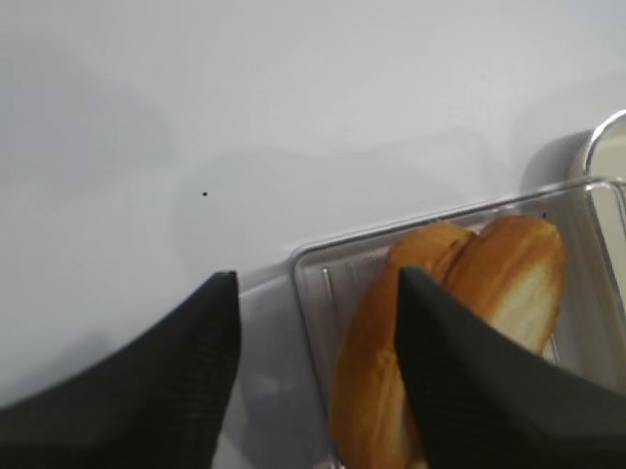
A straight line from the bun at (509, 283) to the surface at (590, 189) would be 93 mm long.
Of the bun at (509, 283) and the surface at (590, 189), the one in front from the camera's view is the bun at (509, 283).
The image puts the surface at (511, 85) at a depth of 226 mm.
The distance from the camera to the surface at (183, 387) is 74 mm.
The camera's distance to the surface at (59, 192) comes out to 215 mm.
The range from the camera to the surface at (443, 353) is 86 mm.
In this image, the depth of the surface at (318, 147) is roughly 221 mm.
